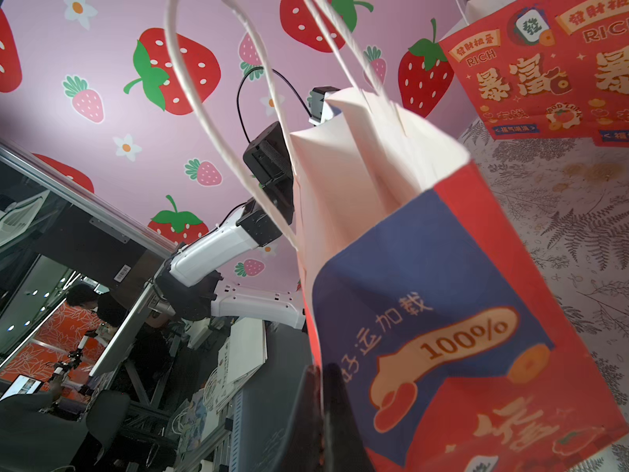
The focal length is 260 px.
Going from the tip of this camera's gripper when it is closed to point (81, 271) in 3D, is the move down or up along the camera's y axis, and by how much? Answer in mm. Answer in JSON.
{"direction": "down", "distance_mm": 49}

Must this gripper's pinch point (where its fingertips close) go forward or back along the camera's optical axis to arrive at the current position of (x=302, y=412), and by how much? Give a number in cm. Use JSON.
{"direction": "back", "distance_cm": 2.4}

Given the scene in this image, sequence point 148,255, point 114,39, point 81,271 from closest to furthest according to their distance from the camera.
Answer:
point 114,39, point 81,271, point 148,255

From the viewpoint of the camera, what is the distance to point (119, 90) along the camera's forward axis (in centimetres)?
63.0

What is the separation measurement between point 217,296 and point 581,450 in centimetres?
53.4

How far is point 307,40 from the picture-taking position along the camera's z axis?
0.65 meters

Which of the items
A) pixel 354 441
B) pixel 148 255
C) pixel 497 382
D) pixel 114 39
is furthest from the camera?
pixel 148 255

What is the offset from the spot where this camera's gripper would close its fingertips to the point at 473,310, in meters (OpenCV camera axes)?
(0.056, -0.023, 0.000)

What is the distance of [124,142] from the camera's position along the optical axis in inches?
26.66

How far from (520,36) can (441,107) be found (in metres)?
0.34

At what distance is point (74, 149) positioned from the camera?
2.184 feet

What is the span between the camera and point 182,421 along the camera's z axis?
119.8 cm

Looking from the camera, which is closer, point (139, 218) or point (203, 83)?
point (203, 83)

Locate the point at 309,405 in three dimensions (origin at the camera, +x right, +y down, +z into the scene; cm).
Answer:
(-0.1, 4.4, 7.4)

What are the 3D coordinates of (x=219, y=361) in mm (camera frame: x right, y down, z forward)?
(-360, 446, 1025)

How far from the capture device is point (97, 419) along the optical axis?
197.5cm

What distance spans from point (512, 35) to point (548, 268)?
0.37 meters

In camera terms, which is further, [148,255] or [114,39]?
[148,255]

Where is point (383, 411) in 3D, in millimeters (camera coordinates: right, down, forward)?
(26, 61, 98)

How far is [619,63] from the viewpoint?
1.100 ft

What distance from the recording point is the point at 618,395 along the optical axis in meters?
0.29

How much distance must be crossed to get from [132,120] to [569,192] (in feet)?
3.08

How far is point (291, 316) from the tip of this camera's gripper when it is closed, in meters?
0.48

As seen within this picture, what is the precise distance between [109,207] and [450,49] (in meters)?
0.91

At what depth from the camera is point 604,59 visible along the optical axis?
344mm

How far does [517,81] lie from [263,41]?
0.55 m

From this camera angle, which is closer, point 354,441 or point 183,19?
point 354,441
